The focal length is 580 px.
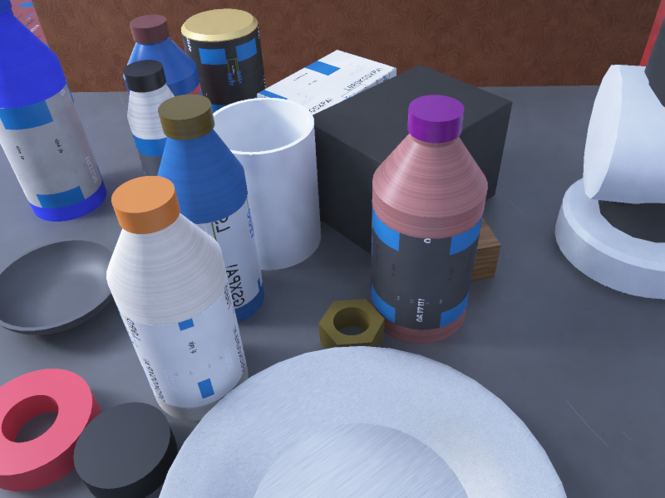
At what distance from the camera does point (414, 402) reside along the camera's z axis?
13.86 inches

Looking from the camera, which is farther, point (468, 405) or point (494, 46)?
point (494, 46)

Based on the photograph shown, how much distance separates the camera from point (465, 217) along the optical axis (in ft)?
1.08

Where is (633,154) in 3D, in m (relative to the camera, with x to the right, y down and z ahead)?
(0.190, -0.059, 0.366)

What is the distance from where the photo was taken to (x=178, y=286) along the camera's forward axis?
29.0cm

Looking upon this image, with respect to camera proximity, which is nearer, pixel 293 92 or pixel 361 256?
pixel 361 256

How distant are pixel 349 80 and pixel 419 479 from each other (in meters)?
0.37

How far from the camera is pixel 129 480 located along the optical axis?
1.027 feet

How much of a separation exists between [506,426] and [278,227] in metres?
0.21

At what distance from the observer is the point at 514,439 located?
32.4 cm

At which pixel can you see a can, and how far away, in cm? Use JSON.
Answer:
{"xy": [225, 55], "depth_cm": 54.3}

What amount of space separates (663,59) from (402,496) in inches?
11.75

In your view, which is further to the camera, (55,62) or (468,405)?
(55,62)

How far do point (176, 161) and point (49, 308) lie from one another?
0.18 meters

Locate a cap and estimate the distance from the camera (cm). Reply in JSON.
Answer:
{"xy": [125, 451], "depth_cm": 32.5}

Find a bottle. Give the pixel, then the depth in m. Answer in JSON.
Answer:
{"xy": [213, 192], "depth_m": 0.344}

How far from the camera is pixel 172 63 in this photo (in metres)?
0.49

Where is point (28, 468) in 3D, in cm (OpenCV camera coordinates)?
(-16.8, 12.1, 32.0)

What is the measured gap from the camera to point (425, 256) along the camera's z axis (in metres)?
0.34

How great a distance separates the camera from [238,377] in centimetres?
36.1
